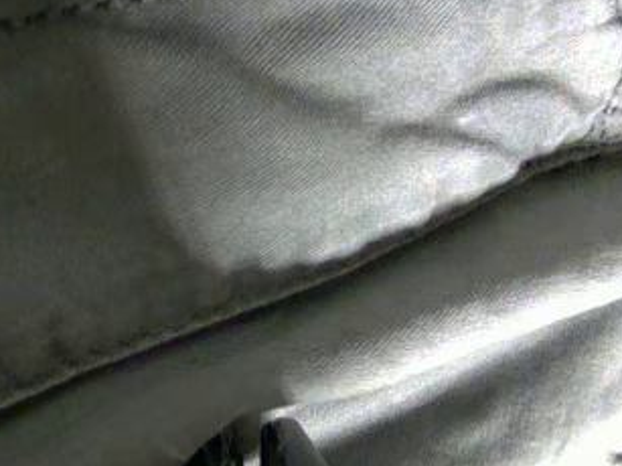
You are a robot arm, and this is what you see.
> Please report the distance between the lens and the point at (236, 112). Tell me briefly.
Roughly 8.8 cm from the viewpoint.
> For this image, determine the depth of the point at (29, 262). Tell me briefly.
Estimated at 7.7 cm.
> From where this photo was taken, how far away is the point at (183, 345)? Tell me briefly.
Approximately 9.4 cm.
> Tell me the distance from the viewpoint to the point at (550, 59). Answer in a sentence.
It's about 12.3 cm away.
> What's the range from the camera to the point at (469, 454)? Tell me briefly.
Depth: 13.1 cm.
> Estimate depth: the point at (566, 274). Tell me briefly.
Somewhere near 12.9 cm.
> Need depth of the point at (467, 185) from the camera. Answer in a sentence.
It's roughly 12.2 cm from the lens.
